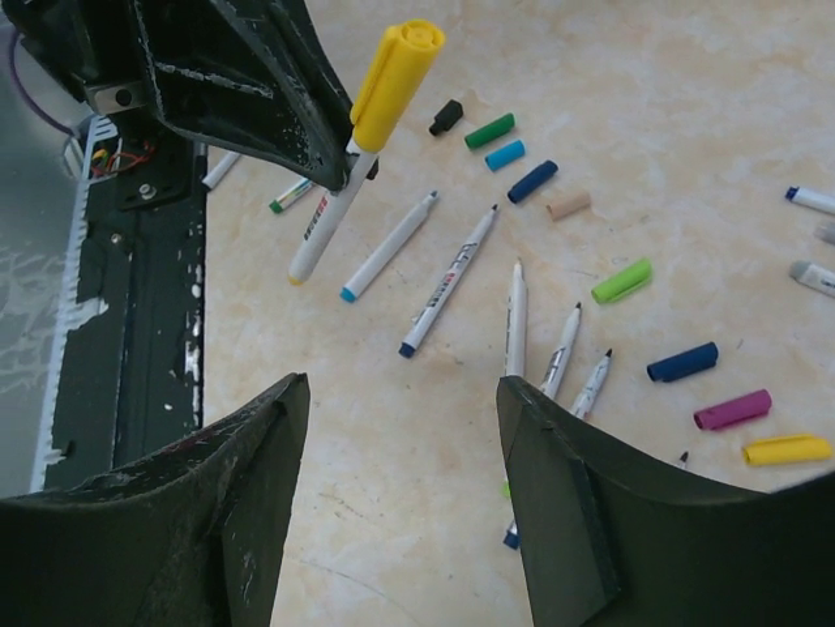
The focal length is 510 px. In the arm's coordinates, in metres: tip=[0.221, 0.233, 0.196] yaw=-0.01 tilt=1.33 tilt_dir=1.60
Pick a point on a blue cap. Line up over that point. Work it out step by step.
Blue cap: at (697, 359)
Going straight down, the gripper lands at: (456, 481)
Gap right in the image: about 0.149 m
Gap up in the image: about 0.064 m
Image right, in the arm's axes = (cos(yaw), sin(yaw)) = (cos(-0.01), sin(-0.01)) = (1.000, -0.010)
Image up, in the arm's axes = (-sin(yaw), cos(yaw)) = (0.010, 1.000)
Move = gap right * image right + gap up * image up = 0.149 * (1.000, -0.010) + 0.064 * (0.010, 1.000) = (0.150, 0.063) m
Goal = tip + move = (0.221, 0.233) + (0.150, 0.063) = (0.371, 0.296) m
Distance to move = sqrt(0.150^2 + 0.063^2) = 0.163 m
Lined up before the move (within 0.02 m)? 0.163 >= 0.02, so no
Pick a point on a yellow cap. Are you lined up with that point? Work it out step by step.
Yellow cap: at (410, 46)
Going straight down, the gripper lands at: (456, 481)
Gap right in the image: about 0.010 m, after correcting for the viewing angle (in raw pixels, the point is left of the landing spot)
Gap up in the image: about 0.072 m
Image right, in the arm's axes = (cos(yaw), sin(yaw)) = (cos(-0.01), sin(-0.01)) = (1.000, -0.010)
Image up, in the arm's axes = (-sin(yaw), cos(yaw)) = (0.010, 1.000)
Move = gap right * image right + gap up * image up = 0.010 * (1.000, -0.010) + 0.072 * (0.010, 1.000) = (0.011, 0.072) m
Goal = tip + move = (0.221, 0.233) + (0.011, 0.072) = (0.232, 0.305) m
Distance to move = sqrt(0.011^2 + 0.072^2) = 0.073 m
Lined up (within 0.02 m)? 0.073 >= 0.02, so no
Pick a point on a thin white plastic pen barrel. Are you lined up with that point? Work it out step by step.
Thin white plastic pen barrel: at (419, 214)
Going straight down, the gripper lands at: (456, 481)
Gap right in the image: about -0.021 m
Gap up in the image: about 0.195 m
Image right, in the arm's axes = (cos(yaw), sin(yaw)) = (cos(-0.01), sin(-0.01)) = (1.000, -0.010)
Image up, in the arm's axes = (-sin(yaw), cos(yaw)) = (0.010, 1.000)
Move = gap right * image right + gap up * image up = -0.021 * (1.000, -0.010) + 0.195 * (0.010, 1.000) = (-0.019, 0.195) m
Goal = tip + move = (0.221, 0.233) + (-0.019, 0.195) = (0.202, 0.428) m
Distance to move = sqrt((-0.019)^2 + 0.195^2) = 0.196 m
Lined up (within 0.02 m)? 0.196 >= 0.02, so no
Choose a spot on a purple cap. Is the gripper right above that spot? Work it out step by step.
Purple cap: at (752, 405)
Going straight down, the gripper lands at: (456, 481)
Gap right in the image: about 0.173 m
Gap up in the image: about 0.035 m
Image right, in the arm's axes = (cos(yaw), sin(yaw)) = (cos(-0.01), sin(-0.01)) = (1.000, -0.010)
Image up, in the arm's axes = (-sin(yaw), cos(yaw)) = (0.010, 1.000)
Move = gap right * image right + gap up * image up = 0.173 * (1.000, -0.010) + 0.035 * (0.010, 1.000) = (0.173, 0.033) m
Goal = tip + move = (0.221, 0.233) + (0.173, 0.033) = (0.394, 0.266) m
Distance to move = sqrt(0.173^2 + 0.033^2) = 0.176 m
Lined up (within 0.02 m)? 0.176 >= 0.02, so no
